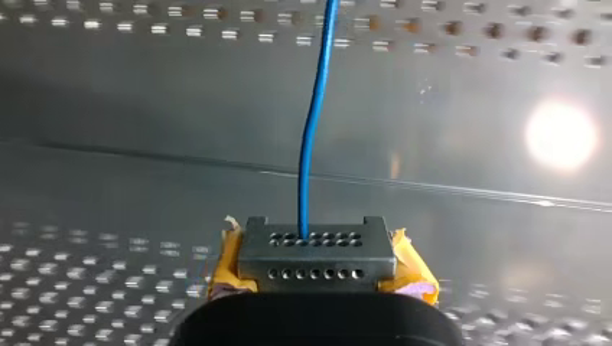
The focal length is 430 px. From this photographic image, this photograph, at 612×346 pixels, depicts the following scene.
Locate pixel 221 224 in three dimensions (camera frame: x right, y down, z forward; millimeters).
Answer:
(-51, 23, 254)

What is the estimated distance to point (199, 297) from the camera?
0.266 meters

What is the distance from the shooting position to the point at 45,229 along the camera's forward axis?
0.273 m

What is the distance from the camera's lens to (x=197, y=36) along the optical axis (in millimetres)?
234

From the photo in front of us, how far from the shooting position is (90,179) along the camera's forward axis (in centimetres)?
26.1

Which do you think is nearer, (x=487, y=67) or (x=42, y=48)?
(x=487, y=67)

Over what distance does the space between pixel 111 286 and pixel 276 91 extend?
0.526 feet

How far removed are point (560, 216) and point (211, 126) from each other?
191mm

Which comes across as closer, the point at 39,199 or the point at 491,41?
the point at 491,41

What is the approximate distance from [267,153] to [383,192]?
67 millimetres

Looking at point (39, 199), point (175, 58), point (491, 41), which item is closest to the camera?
point (491, 41)

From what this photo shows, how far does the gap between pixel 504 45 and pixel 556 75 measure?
0.095 feet

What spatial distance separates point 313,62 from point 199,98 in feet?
0.218

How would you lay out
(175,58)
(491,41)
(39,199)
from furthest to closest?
(39,199) → (175,58) → (491,41)

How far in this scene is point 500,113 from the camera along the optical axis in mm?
219

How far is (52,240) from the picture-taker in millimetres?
273

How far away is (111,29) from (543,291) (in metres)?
0.274

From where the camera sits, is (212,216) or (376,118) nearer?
(376,118)

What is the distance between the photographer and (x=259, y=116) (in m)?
0.238

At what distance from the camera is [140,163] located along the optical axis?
254 millimetres

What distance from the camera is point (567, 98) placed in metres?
0.213

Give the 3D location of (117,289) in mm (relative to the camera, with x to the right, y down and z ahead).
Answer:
(-119, 65, 273)

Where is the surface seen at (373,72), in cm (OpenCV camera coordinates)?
(3.4, -5.8, 22.4)
